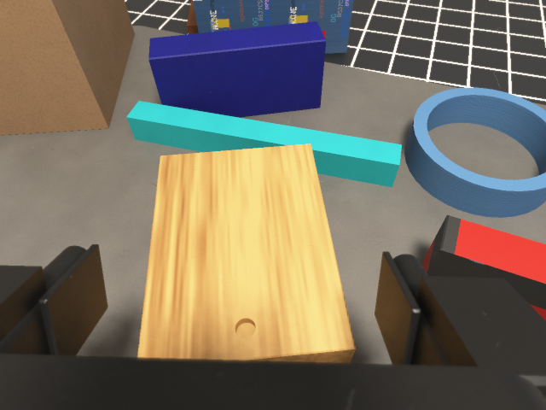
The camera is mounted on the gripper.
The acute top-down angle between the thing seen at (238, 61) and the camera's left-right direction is 9°.
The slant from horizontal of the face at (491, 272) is 90°.
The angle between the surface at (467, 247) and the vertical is 90°.
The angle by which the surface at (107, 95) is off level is 90°.
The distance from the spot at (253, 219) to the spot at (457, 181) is 5 inches.
